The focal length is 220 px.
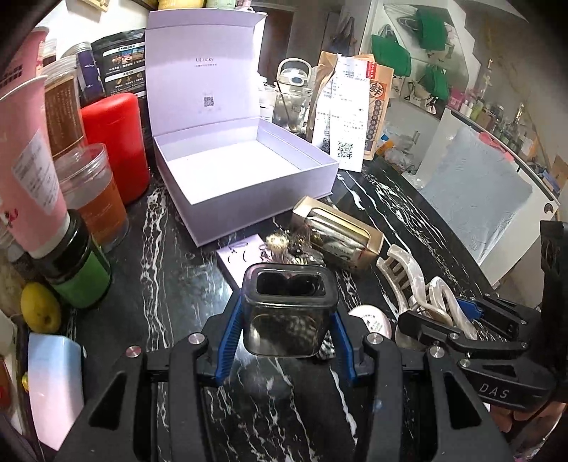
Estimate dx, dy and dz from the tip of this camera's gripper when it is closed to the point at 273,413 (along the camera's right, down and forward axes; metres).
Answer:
(-0.007, 0.101, 0.001)

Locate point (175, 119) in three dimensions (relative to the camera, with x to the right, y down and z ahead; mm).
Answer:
(-184, -208, 300)

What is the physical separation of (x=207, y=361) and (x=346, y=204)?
0.306m

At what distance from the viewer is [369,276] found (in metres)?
0.238

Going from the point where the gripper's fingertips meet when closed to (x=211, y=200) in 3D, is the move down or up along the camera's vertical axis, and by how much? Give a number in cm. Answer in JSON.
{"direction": "up", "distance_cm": 7.3}

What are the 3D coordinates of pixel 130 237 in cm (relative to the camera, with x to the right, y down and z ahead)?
(-18.9, -0.4, 22.1)

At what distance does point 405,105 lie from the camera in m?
1.742

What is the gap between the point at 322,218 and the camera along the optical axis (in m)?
0.230

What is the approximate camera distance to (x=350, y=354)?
71 millimetres

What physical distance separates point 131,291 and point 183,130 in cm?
28.2

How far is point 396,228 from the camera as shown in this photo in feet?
1.015

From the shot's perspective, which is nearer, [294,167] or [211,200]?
[211,200]

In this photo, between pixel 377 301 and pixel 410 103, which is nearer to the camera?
pixel 377 301

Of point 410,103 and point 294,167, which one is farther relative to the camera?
point 410,103

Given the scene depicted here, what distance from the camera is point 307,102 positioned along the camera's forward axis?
0.491 m

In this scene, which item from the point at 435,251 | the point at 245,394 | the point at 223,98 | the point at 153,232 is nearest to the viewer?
the point at 245,394

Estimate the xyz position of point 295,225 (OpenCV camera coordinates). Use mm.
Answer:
(13, -16, 237)

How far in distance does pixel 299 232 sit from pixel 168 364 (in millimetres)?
193

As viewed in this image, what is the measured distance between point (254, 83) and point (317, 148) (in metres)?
0.206

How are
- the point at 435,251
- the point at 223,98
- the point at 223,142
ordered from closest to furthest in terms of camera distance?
1. the point at 435,251
2. the point at 223,98
3. the point at 223,142

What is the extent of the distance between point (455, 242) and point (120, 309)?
20.42 inches

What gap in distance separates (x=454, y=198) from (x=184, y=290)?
97.5 centimetres

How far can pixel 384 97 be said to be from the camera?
34.5cm

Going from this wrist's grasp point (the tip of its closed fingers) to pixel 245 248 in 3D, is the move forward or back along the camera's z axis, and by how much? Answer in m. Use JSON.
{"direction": "forward", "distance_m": 0.089}

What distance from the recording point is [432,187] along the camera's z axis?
2.530 feet

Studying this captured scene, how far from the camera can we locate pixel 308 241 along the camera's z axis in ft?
0.683

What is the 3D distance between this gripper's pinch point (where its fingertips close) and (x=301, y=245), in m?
0.082
